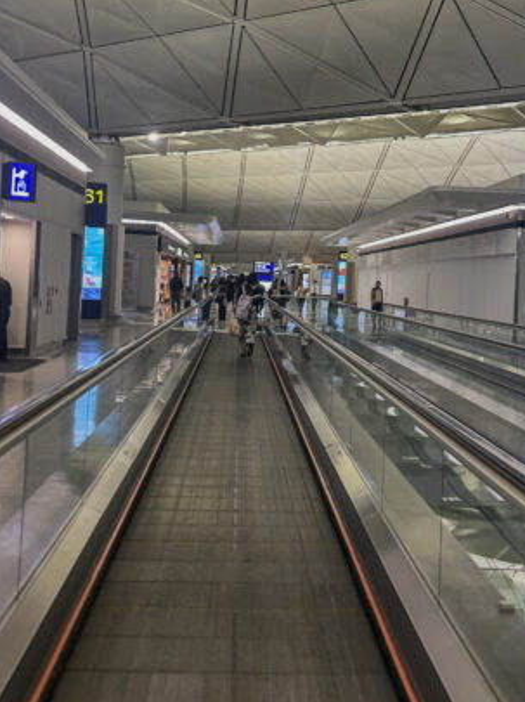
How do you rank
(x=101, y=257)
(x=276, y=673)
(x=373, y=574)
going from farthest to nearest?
(x=101, y=257), (x=373, y=574), (x=276, y=673)

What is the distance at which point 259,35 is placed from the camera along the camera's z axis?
872 inches

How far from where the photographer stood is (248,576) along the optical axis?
6454 mm

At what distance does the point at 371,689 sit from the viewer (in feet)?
15.5

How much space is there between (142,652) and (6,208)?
13.6 m

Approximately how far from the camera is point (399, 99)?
23.8 m

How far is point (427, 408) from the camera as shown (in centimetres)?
614

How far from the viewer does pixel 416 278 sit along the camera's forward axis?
1710 inches

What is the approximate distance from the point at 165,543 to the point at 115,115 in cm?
2391

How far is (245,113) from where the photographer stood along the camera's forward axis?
27.3 metres

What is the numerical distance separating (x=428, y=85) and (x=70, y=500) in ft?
63.2

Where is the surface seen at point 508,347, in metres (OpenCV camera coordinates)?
(4.07, -0.06, 13.89)

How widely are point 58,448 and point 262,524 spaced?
2322mm

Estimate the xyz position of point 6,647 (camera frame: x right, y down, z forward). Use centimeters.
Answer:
(-122, 141, 432)

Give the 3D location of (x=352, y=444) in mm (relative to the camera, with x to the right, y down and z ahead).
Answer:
(930, 947, 8775)

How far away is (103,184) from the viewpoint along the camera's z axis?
27358 mm

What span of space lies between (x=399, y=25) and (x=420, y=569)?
17.9 metres

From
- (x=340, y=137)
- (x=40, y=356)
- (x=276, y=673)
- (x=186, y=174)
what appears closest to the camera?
(x=276, y=673)

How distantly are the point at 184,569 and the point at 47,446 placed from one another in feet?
5.10

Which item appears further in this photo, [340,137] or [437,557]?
[340,137]

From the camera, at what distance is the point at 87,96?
89.7ft

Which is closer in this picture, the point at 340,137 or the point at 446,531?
the point at 446,531
